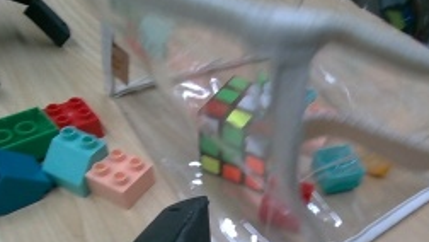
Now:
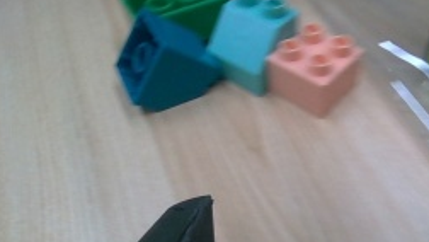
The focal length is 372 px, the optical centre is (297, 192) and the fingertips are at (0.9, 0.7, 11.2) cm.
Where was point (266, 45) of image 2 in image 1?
[84, 166]
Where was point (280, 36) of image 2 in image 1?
[93, 160]
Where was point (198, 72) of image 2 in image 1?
[34, 186]
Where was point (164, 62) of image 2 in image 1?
[5, 184]
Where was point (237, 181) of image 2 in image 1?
out of view
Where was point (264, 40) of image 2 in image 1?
[83, 162]
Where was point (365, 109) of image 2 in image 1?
[158, 201]
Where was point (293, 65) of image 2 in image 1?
[103, 179]
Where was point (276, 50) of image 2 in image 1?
[91, 169]
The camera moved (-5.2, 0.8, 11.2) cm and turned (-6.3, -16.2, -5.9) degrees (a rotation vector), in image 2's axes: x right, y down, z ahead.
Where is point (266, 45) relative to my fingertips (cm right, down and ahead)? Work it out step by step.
In image 1: (84, 166)
Lens distortion: small
With the camera's turn undone = (84, 166) rotated by (6.3, 16.2, 5.9) degrees = (210, 114)
Shift in y = 114 − 45 = 69 px
Pixels from centre = 114 − 192 = -78 px
Depth = (focal length × move down − pixels from centre × move ahead) ÷ shift = (372 × 0.8 − (-78) × 11.2) ÷ 69 = (297.6 − (-873.6)) ÷ 69 = 1171.2 ÷ 69 = 17.0 cm
Right of the camera = (x − centre x) × depth ÷ focal length = (266 − 297) × 17.0 ÷ 372 = -1.4 cm
Down from the camera = (y − centre y) × depth ÷ focal length = (45 − 192) × 17.0 ÷ 372 = -6.7 cm
Offset = (right, down, depth) − fingertips = (-1.4, -6.7, 17.0) − (0.9, 0.7, 11.2) = (-2.3, -7.4, 5.8) cm
Is that point where the fingertips would close? no
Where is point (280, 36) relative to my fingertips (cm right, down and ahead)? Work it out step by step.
In image 1: (93, 160)
Lens distortion: small
With the camera's turn undone = (93, 160) rotated by (6.3, 16.2, 5.9) degrees = (218, 109)
Shift in y = 109 − 36 = 73 px
Pixels from centre = 109 − 192 = -83 px
Depth = (focal length × move down − pixels from centre × move ahead) ÷ shift = (372 × 0.8 − (-83) × 11.2) ÷ 73 = (297.6 − (-929.6)) ÷ 73 = 1227.2 ÷ 73 = 16.8 cm
Right of the camera = (x − centre x) × depth ÷ focal length = (280 − 297) × 16.8 ÷ 372 = -0.8 cm
Down from the camera = (y − centre y) × depth ÷ focal length = (36 − 192) × 16.8 ÷ 372 = -7.0 cm
Offset = (right, down, depth) − fingertips = (-0.8, -7.0, 16.8) − (0.9, 0.7, 11.2) = (-1.7, -7.7, 5.6) cm
Is that point where the fingertips would close? no
